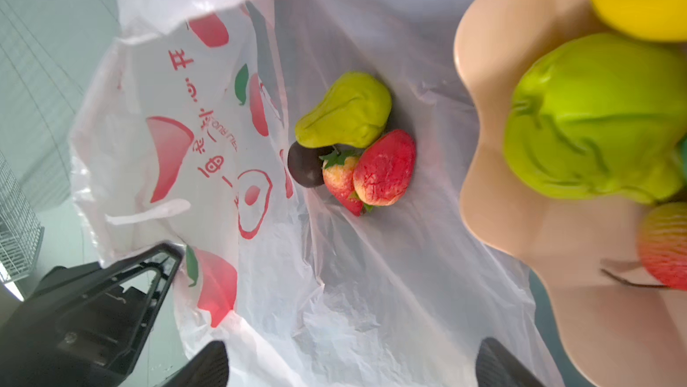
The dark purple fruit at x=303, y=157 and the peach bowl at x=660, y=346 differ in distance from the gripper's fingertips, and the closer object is the peach bowl.
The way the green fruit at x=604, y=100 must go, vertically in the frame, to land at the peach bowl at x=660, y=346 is down.
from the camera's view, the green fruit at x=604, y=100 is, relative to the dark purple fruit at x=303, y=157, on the right.
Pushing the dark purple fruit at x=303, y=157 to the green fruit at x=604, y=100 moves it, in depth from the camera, closer
